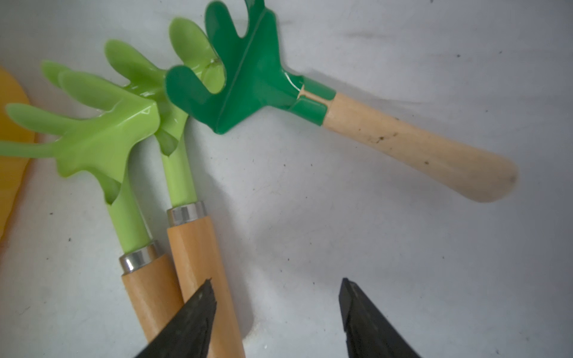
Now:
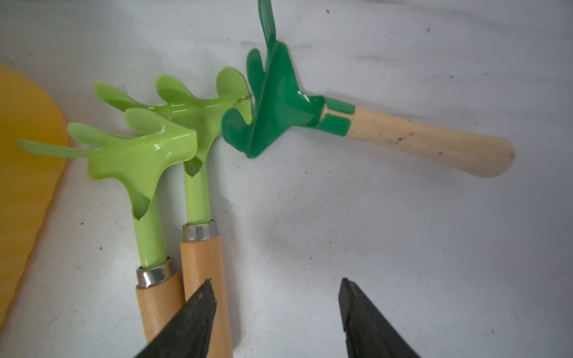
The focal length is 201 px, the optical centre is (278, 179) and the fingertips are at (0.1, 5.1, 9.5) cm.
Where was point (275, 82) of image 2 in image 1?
[257, 54]
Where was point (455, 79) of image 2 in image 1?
[460, 59]
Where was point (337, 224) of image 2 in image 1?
[319, 223]
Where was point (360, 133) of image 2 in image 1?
[337, 124]
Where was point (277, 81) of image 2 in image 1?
[259, 54]
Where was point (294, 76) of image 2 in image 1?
[277, 51]
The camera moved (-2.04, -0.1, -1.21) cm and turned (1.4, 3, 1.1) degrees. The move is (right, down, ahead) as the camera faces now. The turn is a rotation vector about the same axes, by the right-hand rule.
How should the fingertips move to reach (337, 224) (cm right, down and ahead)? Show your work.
Same point in image 1: (319, 223)
Lens distortion: small
Without the rotation = (319, 223) rotated by (-1.4, -3, -1.1) degrees = (309, 227)
Disparity in x = 309 - 337 = -28 px
Pixels from centre = 309 - 278 = 31 px
Depth = (focal length · move right - pixels from centre · move ahead) / disparity = (201 · (-2.04) - 31 · (-1.21)) / (-28) = (-410.04 - (-37.51)) / (-28) = -372.53 / (-28) = 13.3 cm
Right of the camera ≈ 3.9 cm
Down from the camera ≈ 2.8 cm
Offset = (right, down, depth) - fingertips = (3.9, 2.8, 13.3) - (0.1, 5.1, 9.5) = (3.8, -2.3, 3.8) cm
If I closed now, would that point be between the fingertips? no
